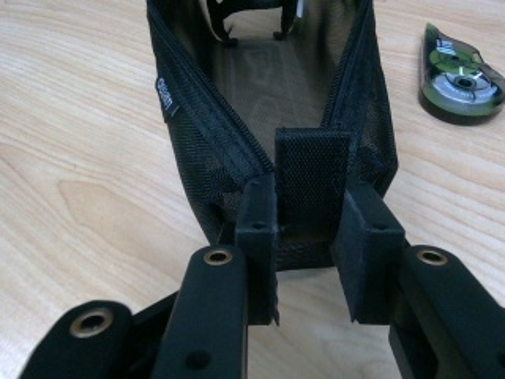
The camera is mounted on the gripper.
Input: What's the green correction tape dispenser @ (463, 87)'s width? Report lengths in cm. No need to be exact. Say it as you would aloud.
Output: six centimetres
Input: Calculate the distance from the black pouch @ (272, 95) to the green correction tape dispenser @ (463, 87). Report lengths in cm. No need to be exact. Say it as you would aloud.
Output: twelve centimetres
Input: What's the depth of the black pouch @ (272, 95) in this frame? Report lengths in cm. No need to be exact. Say it as you would aloud.
Output: twenty-two centimetres
